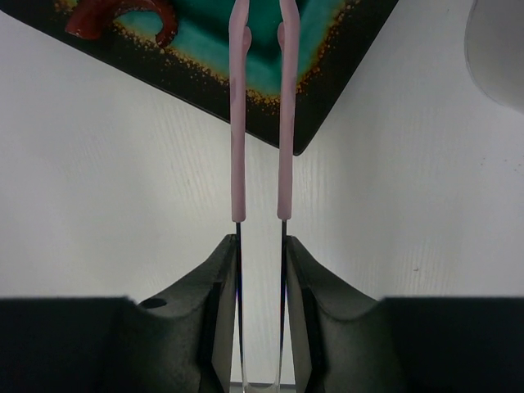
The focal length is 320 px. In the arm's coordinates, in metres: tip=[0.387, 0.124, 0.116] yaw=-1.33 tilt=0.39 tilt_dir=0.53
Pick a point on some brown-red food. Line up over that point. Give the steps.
Brown-red food: at (92, 15)
Where the gripper would land: (279, 159)
Offset right in the picture ~ -0.102 m
Offset up in the picture ~ 0.095 m
Picture right, in the arm's axes = (cos(yaw), sin(yaw)) = (cos(-1.33), sin(-1.33)) = (0.238, -0.971)
Picture up, in the arm's axes = (-sin(yaw), cos(yaw)) = (0.971, 0.238)
Move = offset right * picture right + offset up * picture up = -0.102 * (0.238, -0.971) + 0.095 * (0.971, 0.238) = (0.068, 0.122) m
Target = tip + move = (0.387, 0.124) + (0.068, 0.122) = (0.455, 0.246) m
Distance to move = sqrt(0.068**2 + 0.122**2) = 0.140 m
Lined up before moving (within 0.02 m)? 0.140 >= 0.02, so no
